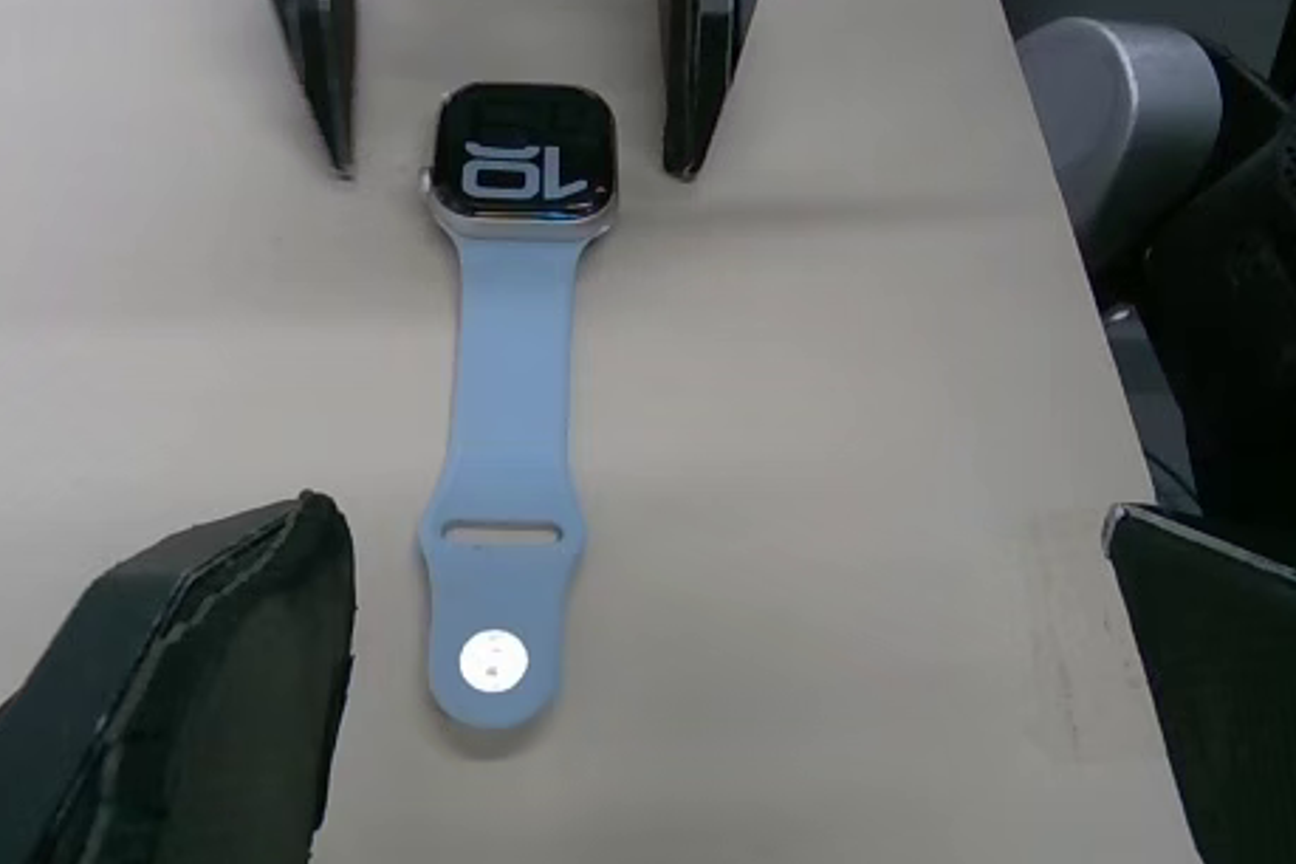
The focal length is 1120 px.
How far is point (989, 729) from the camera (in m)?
0.166
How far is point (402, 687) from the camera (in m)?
0.166
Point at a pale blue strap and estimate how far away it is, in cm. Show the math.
Location: (509, 478)
Opposite edges: (442, 482), (572, 483)
Apparent size = sqrt((572 - 442)^2 + (483 - 482)^2) = 130 px
Physical size: about 2.1 cm
Distance from the camera = focal length * physical size / apparent size = 1120 * 2.1 / 130 = 18.1 cm
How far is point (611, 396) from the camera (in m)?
0.195
